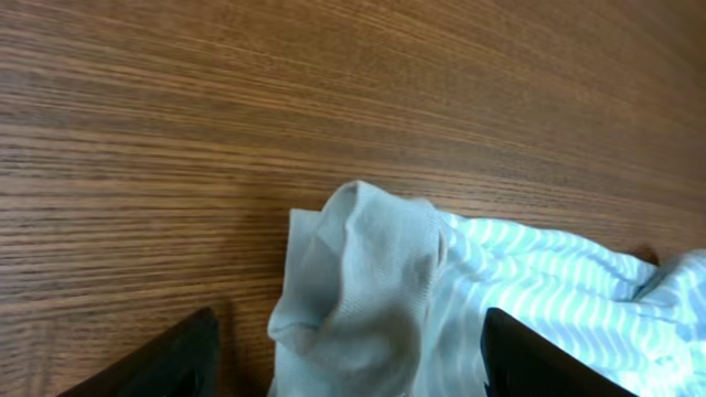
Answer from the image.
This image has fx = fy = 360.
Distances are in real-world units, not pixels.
line length the spot at pixel (x=188, y=160) to the spot at pixel (x=399, y=142): 8.0 cm
depth offset the spot at pixel (x=499, y=299) relative to the spot at pixel (x=118, y=41): 5.1 cm
the spot at pixel (x=394, y=303) compared to the spot at pixel (x=614, y=100), nearer: the spot at pixel (x=394, y=303)
sensor-to-spot at pixel (x=188, y=160) distance: 10.8 cm
the spot at pixel (x=306, y=277) camera depth: 10.6 cm
the spot at pixel (x=399, y=142) depth: 14.6 cm
